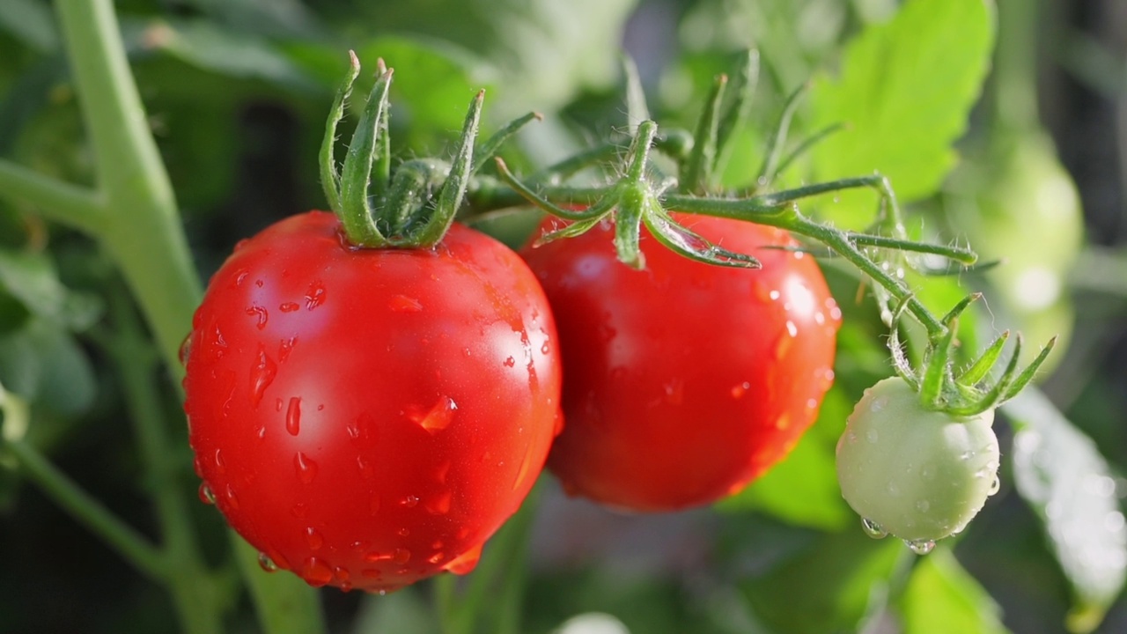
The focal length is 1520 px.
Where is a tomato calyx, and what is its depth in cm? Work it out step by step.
Pixel: (406, 187)
Edges: (320, 165), (471, 177)
Size in pixels = √((471 − 320)² + (177 − 165)²) = 151 px
Physical size ≈ 2.6 cm
Depth = focal length × physical size / size in pixels = 1520 × 2.6 / 151 = 26.2 cm
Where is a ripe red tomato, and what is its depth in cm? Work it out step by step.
Pixel: (370, 398)
Edges: (190, 416), (559, 381)
Size in pixels = √((559 − 190)² + (416 − 381)²) = 371 px
Physical size ≈ 6.2 cm
Depth = focal length × physical size / size in pixels = 1520 × 6.2 / 371 = 25.4 cm
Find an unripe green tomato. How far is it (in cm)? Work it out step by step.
Pixel: (916, 464)
Edges: (845, 428), (985, 501)
Size in pixels = √((985 − 845)² + (501 − 428)²) = 158 px
Physical size ≈ 2.6 cm
Depth = focal length × physical size / size in pixels = 1520 × 2.6 / 158 = 25.0 cm
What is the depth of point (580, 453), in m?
0.296
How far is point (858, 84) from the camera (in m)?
0.363
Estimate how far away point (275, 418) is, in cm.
25.2
